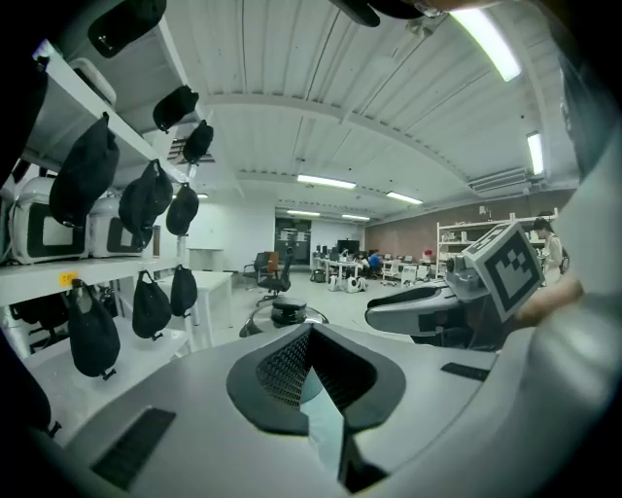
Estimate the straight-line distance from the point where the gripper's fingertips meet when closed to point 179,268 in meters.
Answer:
0.808

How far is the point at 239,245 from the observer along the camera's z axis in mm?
4165

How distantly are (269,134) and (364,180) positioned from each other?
249.9cm

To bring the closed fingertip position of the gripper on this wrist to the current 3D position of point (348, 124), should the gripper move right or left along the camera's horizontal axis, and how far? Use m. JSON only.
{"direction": "right", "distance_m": 0.495}

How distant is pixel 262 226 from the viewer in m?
4.374

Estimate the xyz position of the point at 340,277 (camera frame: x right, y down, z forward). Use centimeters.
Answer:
(88.8, 75.9, 401.5)

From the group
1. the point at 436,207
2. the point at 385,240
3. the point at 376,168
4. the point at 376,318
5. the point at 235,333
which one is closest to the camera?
the point at 376,318

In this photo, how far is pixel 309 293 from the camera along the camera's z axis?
3658 mm

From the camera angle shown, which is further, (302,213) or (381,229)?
(381,229)

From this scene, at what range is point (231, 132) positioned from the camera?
5.971 feet

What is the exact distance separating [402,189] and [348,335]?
4685 mm

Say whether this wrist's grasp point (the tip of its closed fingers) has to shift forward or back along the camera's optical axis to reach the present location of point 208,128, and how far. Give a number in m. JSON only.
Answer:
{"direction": "forward", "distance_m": 0.479}

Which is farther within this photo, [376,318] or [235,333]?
[235,333]

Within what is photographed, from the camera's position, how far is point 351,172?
3.071 m

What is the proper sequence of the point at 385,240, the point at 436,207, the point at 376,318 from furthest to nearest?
the point at 385,240, the point at 436,207, the point at 376,318

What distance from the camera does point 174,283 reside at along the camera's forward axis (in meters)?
0.549

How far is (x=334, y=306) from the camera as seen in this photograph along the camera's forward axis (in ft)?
9.143

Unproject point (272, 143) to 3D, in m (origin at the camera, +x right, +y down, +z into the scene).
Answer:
(-0.629, -1.865, 2.185)

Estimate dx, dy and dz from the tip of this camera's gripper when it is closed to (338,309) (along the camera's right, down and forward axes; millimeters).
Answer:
(560, 1076, 2548)

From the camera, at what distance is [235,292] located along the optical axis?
3.320 meters

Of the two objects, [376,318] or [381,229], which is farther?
[381,229]

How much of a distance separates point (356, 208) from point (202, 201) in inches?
208.01

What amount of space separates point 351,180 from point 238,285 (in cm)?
415.5

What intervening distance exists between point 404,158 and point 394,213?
3354 millimetres

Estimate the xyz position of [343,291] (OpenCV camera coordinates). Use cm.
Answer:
(94.5, 111.2, 386.6)

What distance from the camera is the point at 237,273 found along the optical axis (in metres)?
3.995

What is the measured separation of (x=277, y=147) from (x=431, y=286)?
2955 mm
